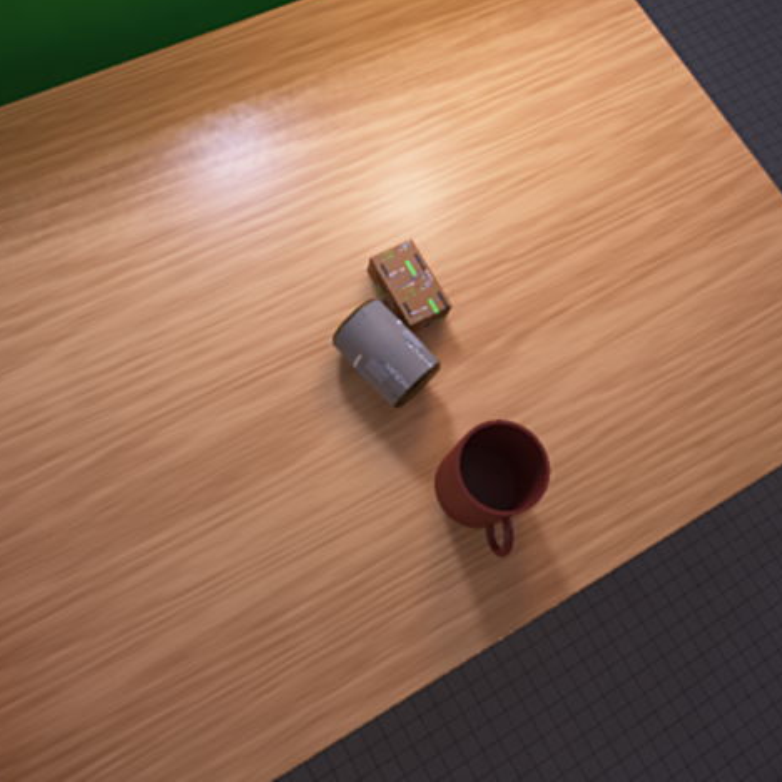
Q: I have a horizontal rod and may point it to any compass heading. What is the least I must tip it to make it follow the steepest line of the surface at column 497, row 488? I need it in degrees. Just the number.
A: 0
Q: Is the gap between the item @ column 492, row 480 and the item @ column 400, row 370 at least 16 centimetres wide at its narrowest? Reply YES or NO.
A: NO
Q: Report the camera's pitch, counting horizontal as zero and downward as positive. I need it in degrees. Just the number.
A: 71
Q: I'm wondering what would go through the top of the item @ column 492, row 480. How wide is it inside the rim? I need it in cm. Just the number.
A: 9
